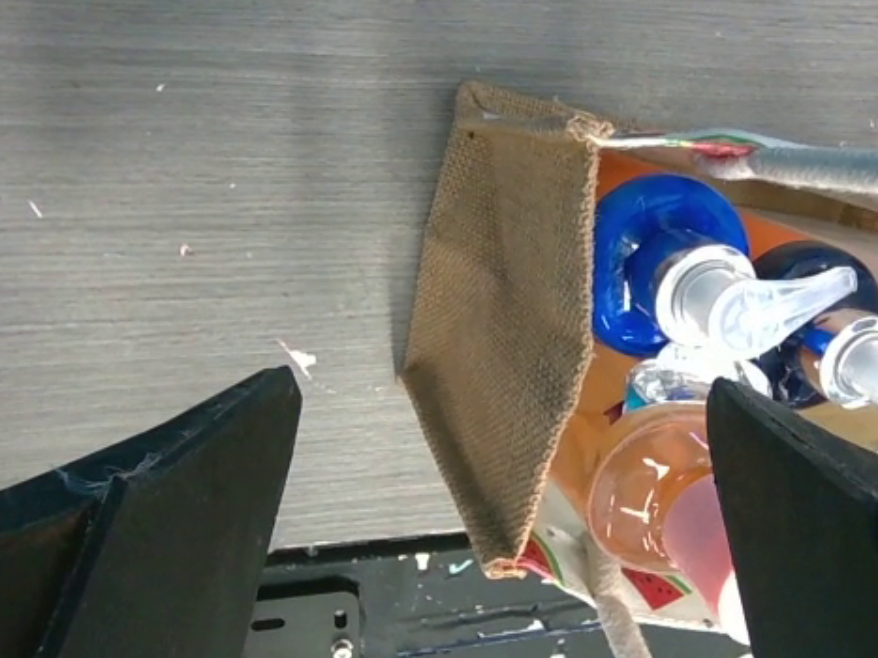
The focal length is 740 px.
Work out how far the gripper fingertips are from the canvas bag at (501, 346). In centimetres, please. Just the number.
9.7
